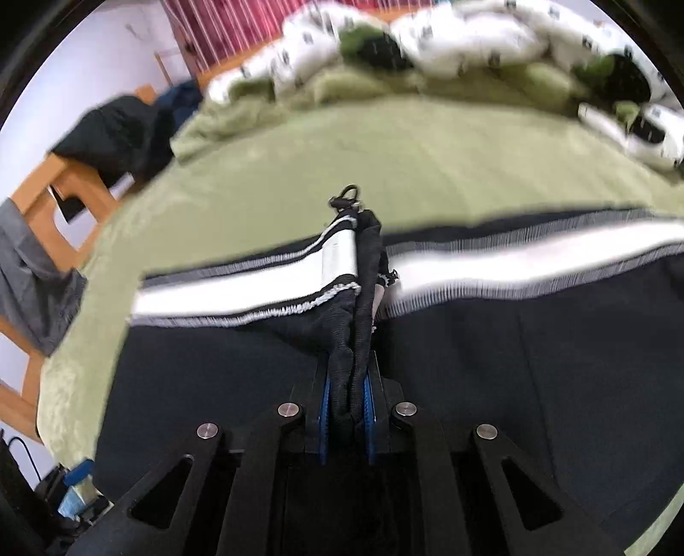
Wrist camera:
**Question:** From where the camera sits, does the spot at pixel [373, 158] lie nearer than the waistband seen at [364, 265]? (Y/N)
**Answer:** N

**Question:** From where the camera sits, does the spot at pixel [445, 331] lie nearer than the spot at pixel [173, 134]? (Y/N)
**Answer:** Y

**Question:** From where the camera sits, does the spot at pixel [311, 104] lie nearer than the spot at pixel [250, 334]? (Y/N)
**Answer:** N

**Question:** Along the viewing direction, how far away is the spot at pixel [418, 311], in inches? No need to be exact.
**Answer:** around 6 inches

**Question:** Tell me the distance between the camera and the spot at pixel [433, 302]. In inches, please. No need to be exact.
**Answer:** around 6 inches

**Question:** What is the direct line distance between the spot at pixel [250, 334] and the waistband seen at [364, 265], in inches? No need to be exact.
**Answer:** around 3 inches

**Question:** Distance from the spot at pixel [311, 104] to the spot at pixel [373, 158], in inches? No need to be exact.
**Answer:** around 15 inches

